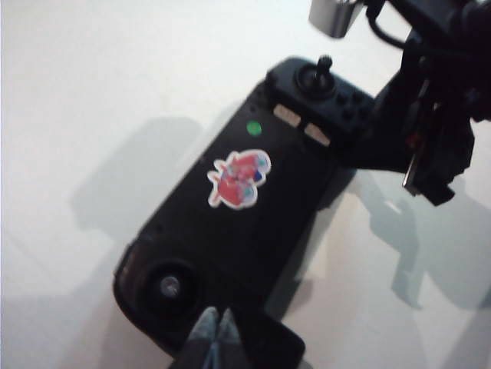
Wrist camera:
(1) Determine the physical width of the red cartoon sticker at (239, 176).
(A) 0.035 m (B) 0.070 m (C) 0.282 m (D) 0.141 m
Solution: (A)
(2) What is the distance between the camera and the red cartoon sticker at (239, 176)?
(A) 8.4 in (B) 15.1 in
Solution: (A)
